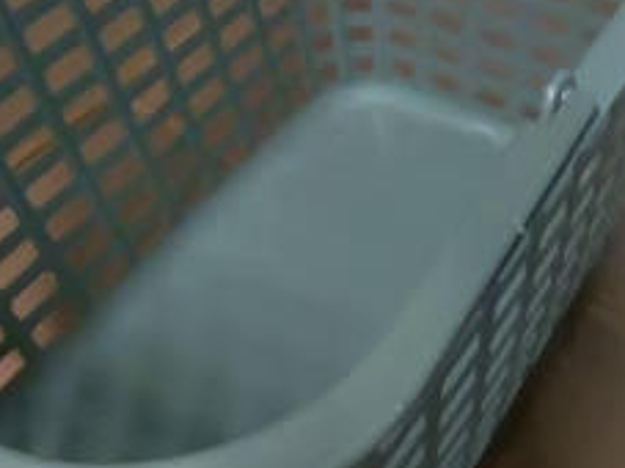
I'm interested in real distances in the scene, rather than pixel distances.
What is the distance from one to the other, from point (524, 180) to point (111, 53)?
0.305m

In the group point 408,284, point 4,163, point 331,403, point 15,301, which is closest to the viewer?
point 331,403

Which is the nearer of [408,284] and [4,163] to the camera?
[4,163]

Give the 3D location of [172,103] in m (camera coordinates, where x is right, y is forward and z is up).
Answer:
(-0.073, 0.530, 0.072)

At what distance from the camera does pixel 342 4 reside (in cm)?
60.2

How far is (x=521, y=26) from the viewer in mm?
539

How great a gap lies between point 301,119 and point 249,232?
97mm

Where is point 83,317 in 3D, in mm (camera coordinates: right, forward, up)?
(-119, 527, -46)

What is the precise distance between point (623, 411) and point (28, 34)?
1.162ft

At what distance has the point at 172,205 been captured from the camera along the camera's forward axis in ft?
1.830

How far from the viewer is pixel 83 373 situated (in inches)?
20.41

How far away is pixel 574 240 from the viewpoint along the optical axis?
0.380 m

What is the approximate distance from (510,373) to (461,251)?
0.194 metres

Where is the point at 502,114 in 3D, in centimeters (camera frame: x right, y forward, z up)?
(12.8, 59.3, 8.1)

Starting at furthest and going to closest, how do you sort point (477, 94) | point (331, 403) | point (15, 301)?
point (477, 94) > point (15, 301) > point (331, 403)

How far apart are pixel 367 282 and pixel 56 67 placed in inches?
7.80

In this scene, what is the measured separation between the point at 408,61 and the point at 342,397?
1.497 ft

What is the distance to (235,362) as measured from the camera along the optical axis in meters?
0.514

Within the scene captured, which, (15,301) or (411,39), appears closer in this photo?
(15,301)

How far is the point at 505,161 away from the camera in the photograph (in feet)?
0.768

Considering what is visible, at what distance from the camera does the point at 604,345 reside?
0.512 m

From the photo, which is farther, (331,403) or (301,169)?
(301,169)

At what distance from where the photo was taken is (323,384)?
49.6 centimetres
